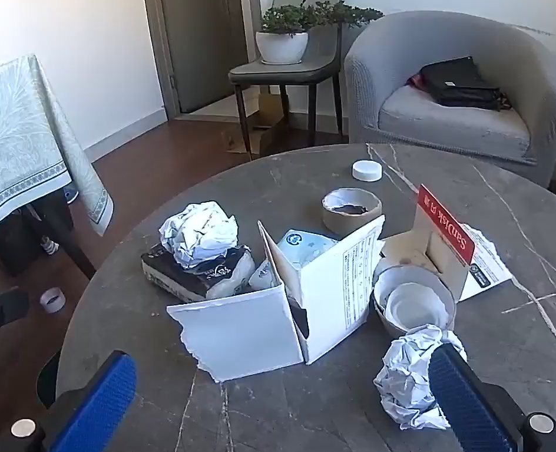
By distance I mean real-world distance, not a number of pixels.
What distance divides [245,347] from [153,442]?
7.5 centimetres

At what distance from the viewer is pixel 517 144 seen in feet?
2.840

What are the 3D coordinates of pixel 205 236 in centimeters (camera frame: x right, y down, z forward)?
(-4.5, 0.6, 22.4)

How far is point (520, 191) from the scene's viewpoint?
1.058ft

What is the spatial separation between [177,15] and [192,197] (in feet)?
7.759

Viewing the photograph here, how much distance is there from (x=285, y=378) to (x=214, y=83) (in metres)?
2.742

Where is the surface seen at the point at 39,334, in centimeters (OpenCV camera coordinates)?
(-72.3, 31.6, 88.2)

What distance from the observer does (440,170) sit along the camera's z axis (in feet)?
1.206

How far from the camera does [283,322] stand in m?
0.163

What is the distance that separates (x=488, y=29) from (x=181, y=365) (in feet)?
5.012

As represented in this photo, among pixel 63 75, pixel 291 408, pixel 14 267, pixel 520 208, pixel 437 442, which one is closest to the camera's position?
pixel 437 442

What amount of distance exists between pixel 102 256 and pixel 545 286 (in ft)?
4.142

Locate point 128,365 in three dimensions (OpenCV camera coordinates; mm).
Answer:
(-46, 42, 99)

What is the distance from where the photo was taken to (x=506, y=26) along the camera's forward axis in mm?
1057

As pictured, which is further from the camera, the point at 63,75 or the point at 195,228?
the point at 63,75

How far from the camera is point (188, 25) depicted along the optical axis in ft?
7.354

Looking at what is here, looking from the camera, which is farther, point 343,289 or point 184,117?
point 184,117

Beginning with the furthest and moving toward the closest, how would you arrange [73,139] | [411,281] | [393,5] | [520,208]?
[393,5] → [73,139] → [520,208] → [411,281]

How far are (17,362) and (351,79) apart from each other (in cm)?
129.5

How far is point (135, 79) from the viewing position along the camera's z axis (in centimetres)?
209.7

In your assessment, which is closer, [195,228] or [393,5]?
[195,228]

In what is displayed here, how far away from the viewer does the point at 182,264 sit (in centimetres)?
23.5

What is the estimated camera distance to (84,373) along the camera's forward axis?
19.5cm
